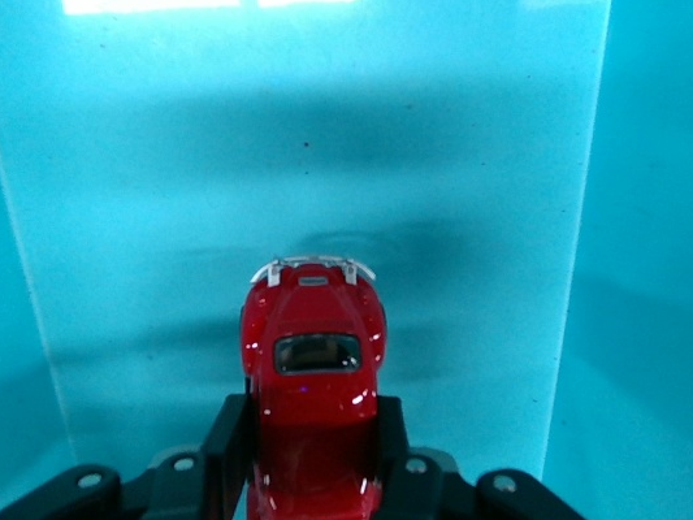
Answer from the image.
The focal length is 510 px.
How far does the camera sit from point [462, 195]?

around 19.6 cm

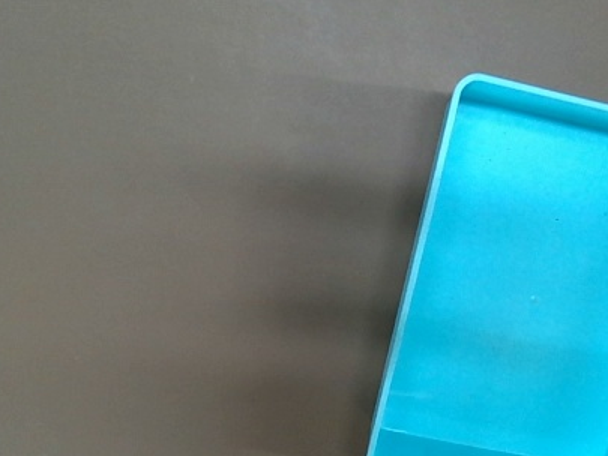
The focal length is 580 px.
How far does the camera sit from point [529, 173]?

around 45.5 cm

